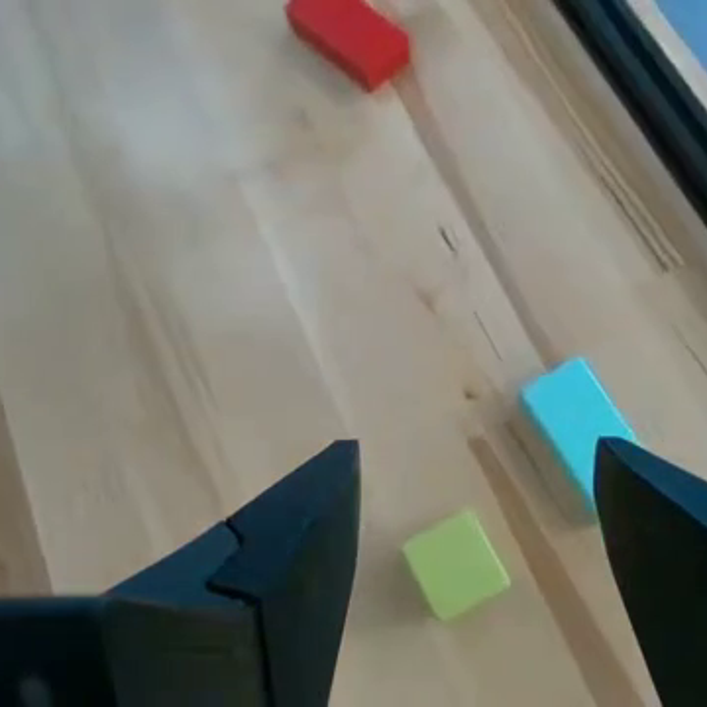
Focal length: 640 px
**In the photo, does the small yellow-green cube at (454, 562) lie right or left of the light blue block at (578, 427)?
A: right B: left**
B: left

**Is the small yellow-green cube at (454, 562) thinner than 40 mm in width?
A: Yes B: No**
A: Yes

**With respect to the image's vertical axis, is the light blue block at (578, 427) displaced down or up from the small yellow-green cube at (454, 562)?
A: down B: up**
B: up

